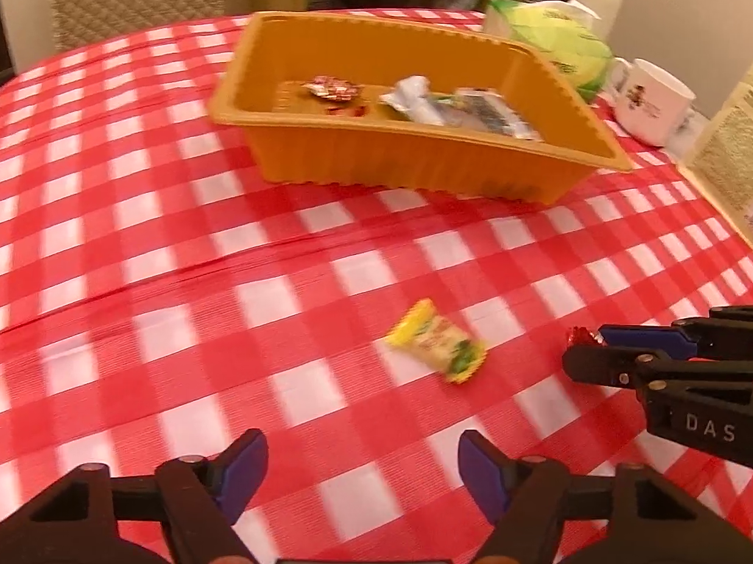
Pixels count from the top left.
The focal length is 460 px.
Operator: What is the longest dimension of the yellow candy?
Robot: 4.5 centimetres
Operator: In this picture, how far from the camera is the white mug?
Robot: 38.2 centimetres
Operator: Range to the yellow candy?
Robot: 22.5 centimetres
